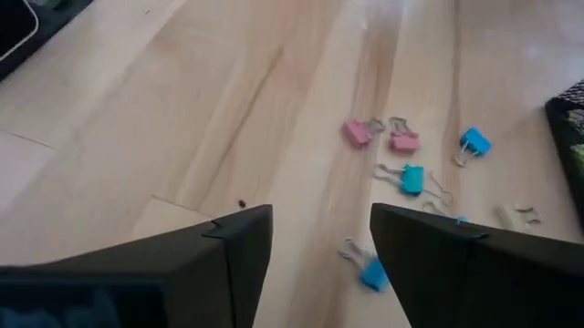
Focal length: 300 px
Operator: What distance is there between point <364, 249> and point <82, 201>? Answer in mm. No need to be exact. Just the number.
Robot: 124
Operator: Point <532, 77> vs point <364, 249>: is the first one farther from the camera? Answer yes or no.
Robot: yes
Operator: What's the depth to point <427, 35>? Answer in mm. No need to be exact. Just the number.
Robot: 218
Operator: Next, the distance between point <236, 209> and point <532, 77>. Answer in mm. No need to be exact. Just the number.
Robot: 237
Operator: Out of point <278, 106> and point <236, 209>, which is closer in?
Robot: point <236, 209>
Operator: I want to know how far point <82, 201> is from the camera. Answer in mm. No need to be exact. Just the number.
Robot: 122
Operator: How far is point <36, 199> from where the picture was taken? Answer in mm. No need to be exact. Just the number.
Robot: 119
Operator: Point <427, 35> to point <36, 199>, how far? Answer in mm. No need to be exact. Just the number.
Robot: 253
